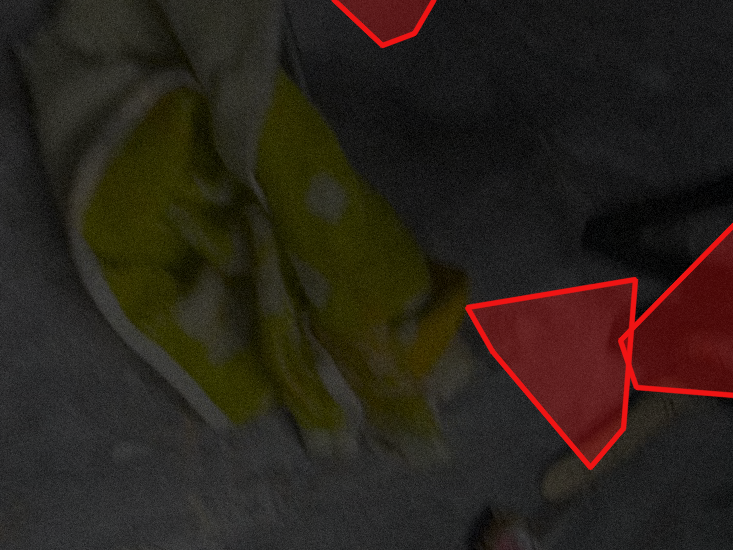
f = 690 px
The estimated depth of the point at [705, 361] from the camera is 24.2 centimetres.
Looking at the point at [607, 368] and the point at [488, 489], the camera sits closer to the point at [488, 489].
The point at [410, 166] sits 36.2 centimetres from the camera.
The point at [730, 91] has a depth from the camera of 55.3 centimetres.
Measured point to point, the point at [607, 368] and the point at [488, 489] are 10.6 centimetres apart.
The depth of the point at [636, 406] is 43.3 centimetres.
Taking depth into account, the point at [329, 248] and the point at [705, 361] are 10.8 centimetres apart.
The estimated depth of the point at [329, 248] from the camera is 25.9 centimetres.
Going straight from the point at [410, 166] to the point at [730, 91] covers 27.9 centimetres.
